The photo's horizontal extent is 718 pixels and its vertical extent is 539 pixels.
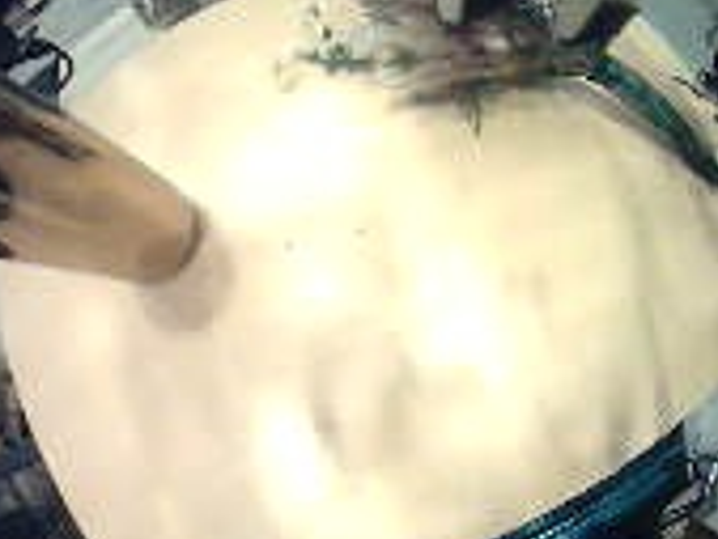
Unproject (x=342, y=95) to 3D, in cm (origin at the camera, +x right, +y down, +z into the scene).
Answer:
(-1.4, -18.5, 33.4)

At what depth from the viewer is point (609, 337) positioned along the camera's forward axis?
0.272m

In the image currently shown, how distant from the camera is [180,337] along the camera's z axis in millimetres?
278

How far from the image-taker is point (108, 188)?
16.1 cm

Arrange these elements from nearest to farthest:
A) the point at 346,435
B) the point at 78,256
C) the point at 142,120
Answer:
the point at 78,256 < the point at 346,435 < the point at 142,120

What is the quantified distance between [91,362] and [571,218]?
0.528m

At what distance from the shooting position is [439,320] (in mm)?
278

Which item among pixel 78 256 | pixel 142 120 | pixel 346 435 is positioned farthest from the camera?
pixel 142 120

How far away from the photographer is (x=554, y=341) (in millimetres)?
272

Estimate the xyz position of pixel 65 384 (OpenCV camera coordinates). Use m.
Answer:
(-0.348, 0.105, 0.269)

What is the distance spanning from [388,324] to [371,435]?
0.100 meters

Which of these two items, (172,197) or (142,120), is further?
(142,120)

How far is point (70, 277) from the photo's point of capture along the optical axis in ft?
0.997

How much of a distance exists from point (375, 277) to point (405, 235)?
0.154ft

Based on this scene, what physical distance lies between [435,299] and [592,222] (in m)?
0.191

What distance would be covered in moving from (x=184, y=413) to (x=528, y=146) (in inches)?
17.27

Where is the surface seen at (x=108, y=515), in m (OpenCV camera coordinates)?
(-0.307, 0.270, 0.231)

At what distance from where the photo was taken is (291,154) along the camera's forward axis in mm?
316

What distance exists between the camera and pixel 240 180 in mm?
312

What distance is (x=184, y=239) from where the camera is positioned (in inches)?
10.91

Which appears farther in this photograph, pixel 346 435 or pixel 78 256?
pixel 346 435

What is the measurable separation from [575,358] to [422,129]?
0.261 metres

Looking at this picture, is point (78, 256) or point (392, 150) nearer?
point (78, 256)
